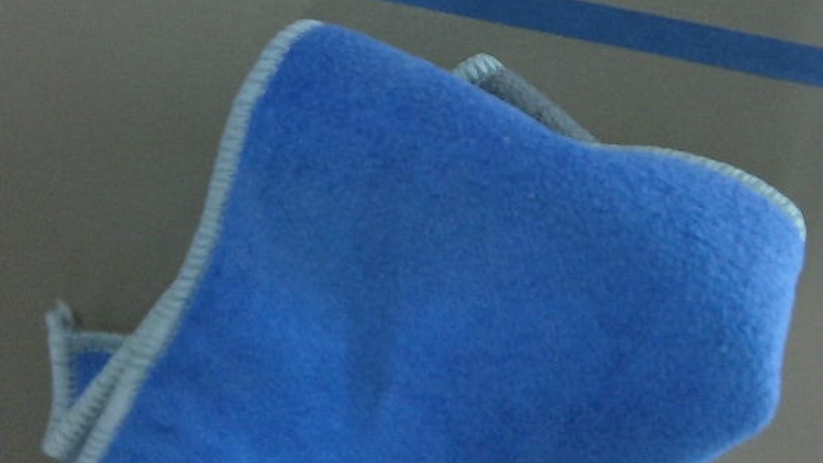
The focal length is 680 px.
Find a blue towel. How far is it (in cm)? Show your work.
Pixel: (433, 291)
Opposite edges: (187, 256), (801, 256)
Apparent span = 801 - 187 = 614 px
Real span ≈ 13.8 cm
Depth = focal length × real span / apparent span = 680 × 13.8 / 614 = 15.3 cm
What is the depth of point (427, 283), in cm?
15.0
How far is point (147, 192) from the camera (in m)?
0.19
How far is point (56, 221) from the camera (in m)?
0.19
